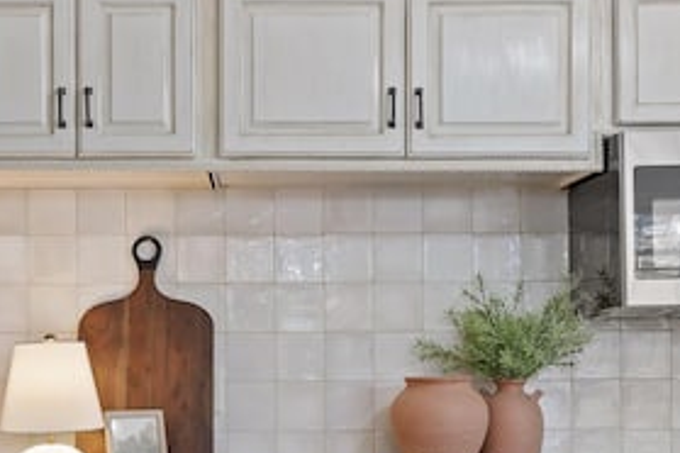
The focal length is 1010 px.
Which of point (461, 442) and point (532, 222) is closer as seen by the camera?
point (461, 442)

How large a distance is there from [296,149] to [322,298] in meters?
0.53

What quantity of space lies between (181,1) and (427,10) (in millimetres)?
579

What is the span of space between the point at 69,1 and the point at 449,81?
91 centimetres

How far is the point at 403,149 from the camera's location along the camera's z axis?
2443mm

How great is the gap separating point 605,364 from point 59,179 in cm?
155

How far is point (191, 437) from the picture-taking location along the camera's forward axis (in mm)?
2640

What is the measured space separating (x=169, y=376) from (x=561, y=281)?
3.62ft

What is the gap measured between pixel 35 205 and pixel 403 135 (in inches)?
40.5

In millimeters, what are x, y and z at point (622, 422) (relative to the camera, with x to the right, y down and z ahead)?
(772, 541, 2800)

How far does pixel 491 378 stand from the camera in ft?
8.69

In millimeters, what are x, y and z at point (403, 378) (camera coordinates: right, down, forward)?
(172, 417, 2753)

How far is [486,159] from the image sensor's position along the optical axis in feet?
8.06

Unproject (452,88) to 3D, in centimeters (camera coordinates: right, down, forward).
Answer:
(26, -32, 246)

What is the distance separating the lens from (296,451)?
271 cm

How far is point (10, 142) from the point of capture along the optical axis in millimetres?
2339

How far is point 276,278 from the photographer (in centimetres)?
276

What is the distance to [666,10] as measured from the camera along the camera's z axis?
2.53 metres

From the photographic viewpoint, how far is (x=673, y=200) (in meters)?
2.44
